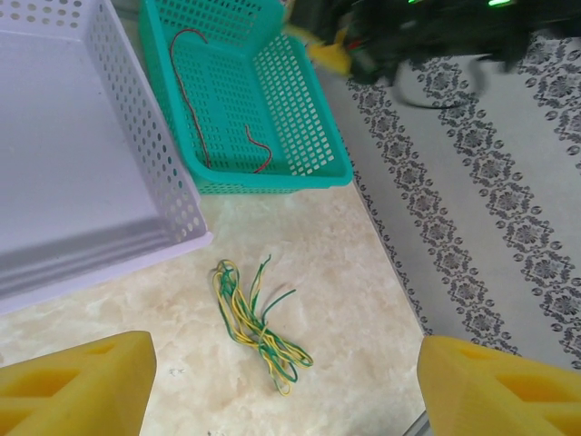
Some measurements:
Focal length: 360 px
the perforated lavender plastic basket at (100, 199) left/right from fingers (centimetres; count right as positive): -20.4
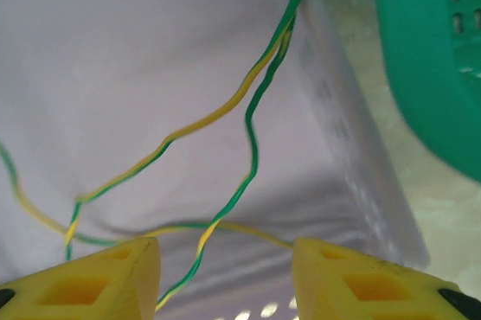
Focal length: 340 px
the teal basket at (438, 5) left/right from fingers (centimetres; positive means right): 4.4
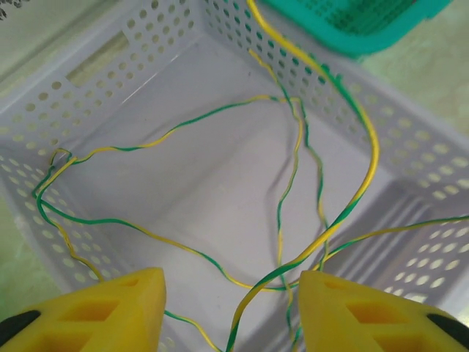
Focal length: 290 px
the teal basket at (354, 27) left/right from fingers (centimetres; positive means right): 13.4
